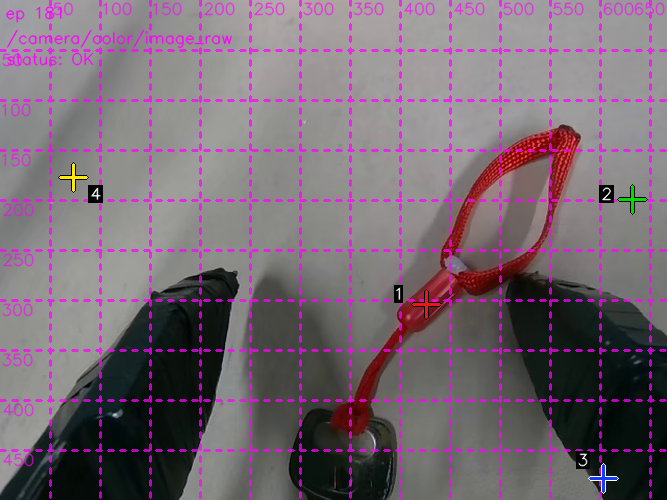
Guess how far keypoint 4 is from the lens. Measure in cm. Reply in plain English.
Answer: From the viewpoint of this photo, keypoint 4 is 14.6cm away.
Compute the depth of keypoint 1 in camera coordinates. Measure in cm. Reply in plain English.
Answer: From the lens, keypoint 1 is about 9.8cm away.
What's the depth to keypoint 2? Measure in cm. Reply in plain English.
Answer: Keypoint 2 lies at roughly 10.1cm from the camera.
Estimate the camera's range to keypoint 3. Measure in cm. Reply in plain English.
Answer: Measured from the camera, keypoint 3 is 6.5cm away.
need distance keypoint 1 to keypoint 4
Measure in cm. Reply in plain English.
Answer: The Euclidean distance from keypoint 1 to keypoint 4 measures 13.0cm.
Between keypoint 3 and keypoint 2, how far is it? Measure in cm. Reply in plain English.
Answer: Going straight from keypoint 2 to keypoint 3 covers 6.9cm.
